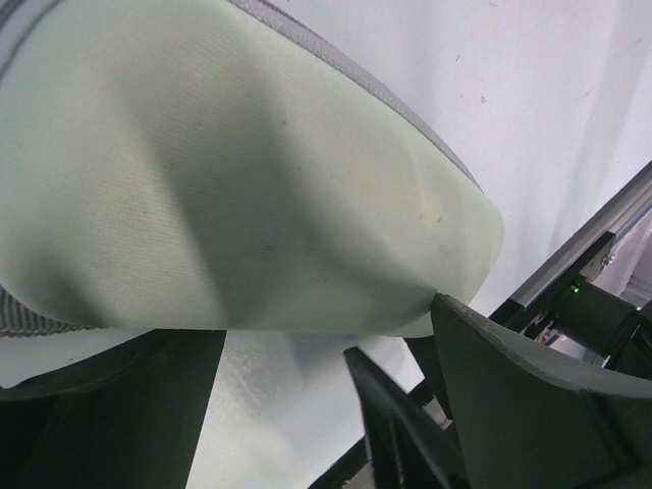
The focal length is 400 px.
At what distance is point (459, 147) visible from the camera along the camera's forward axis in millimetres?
203

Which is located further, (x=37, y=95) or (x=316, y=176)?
(x=316, y=176)

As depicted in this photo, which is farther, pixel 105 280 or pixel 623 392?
pixel 105 280

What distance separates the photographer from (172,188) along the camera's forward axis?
0.266 feet

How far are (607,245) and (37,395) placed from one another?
519 millimetres

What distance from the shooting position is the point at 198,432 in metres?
0.12

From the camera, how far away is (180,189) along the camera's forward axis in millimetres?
82

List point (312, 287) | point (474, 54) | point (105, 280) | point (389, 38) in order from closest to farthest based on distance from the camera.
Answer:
point (105, 280), point (312, 287), point (389, 38), point (474, 54)

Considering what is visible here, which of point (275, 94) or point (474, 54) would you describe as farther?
point (474, 54)

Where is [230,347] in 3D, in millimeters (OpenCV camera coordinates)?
(-42, 42, 168)

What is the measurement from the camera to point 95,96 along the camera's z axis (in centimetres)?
6.9

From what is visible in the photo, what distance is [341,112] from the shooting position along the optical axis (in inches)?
3.82

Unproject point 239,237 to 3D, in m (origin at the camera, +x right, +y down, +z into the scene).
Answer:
(-0.022, -0.002, 0.094)

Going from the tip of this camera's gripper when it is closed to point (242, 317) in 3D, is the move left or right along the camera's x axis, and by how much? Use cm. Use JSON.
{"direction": "left", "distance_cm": 2.2}

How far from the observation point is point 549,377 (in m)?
0.07

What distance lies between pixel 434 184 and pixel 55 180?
0.10m

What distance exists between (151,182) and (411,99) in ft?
0.40

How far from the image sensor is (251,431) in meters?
0.20

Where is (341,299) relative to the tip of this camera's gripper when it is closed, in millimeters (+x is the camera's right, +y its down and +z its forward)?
(5, -1, -21)

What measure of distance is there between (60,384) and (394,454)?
166mm

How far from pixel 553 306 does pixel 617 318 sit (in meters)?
0.05

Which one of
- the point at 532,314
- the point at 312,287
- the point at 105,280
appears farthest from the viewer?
the point at 532,314

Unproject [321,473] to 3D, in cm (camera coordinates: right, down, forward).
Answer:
(-0.7, 16.2, 28.4)

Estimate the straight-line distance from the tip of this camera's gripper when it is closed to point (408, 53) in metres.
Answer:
0.10

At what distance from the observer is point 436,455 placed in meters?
0.16

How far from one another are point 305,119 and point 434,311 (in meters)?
0.09

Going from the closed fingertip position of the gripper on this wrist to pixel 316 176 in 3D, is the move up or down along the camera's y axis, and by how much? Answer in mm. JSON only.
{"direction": "up", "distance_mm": 35}
